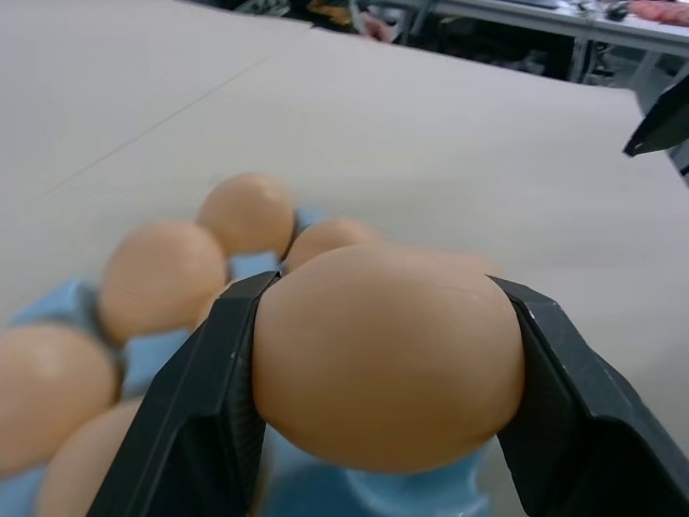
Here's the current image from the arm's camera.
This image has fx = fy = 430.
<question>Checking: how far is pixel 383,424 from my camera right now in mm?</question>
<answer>65</answer>
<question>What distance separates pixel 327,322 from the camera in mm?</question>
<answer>68</answer>
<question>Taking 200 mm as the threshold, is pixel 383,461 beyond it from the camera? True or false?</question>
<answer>False</answer>
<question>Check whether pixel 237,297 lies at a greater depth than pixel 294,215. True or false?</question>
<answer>False</answer>
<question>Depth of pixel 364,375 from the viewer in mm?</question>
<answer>64</answer>
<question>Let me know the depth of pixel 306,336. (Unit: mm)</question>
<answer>68</answer>
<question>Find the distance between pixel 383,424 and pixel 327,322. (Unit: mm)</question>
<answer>18</answer>
